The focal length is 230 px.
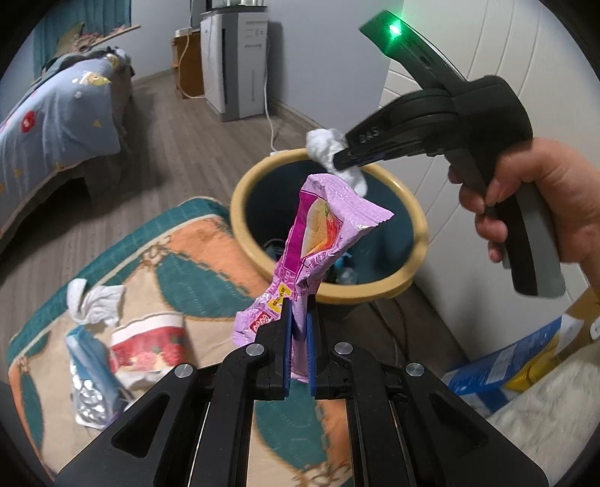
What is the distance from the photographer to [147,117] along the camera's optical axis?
1060 millimetres

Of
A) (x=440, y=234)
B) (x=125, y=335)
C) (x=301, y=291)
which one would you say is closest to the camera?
(x=301, y=291)

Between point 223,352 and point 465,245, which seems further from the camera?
point 465,245

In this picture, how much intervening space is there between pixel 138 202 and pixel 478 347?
1.053 meters

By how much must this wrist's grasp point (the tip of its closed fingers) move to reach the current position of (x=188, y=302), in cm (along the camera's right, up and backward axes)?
(-11.7, -2.3, -8.6)

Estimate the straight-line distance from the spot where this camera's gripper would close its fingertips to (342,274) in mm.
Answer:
346

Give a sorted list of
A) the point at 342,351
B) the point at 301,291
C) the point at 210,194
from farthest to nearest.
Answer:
the point at 210,194 → the point at 301,291 → the point at 342,351

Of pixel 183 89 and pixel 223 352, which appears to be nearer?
pixel 223 352

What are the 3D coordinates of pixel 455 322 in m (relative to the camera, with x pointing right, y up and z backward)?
(0.364, -0.177, -0.434)

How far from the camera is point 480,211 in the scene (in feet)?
0.368

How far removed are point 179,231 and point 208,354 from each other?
6.02 inches

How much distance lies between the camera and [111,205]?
60.4cm

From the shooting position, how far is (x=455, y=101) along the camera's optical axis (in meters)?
0.078

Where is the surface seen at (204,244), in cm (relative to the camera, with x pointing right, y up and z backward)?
(-11.4, 0.3, -25.8)

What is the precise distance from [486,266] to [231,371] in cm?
45.8

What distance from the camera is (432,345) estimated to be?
440 mm

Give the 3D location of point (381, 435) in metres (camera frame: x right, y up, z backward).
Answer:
(0.020, -0.046, -0.040)

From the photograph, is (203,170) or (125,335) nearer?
(125,335)

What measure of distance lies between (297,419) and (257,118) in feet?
3.884

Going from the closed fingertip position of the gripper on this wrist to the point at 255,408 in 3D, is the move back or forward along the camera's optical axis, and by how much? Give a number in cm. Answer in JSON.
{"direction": "forward", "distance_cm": 3.5}

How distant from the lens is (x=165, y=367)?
0.156m

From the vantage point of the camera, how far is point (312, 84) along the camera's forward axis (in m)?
0.744

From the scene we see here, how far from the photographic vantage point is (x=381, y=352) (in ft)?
1.406

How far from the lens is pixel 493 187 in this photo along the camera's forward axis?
0.093 metres

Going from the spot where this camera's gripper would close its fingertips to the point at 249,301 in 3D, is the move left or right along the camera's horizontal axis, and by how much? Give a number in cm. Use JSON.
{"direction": "left", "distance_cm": 5.1}

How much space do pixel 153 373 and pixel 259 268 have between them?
147 millimetres

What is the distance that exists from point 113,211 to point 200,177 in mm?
342
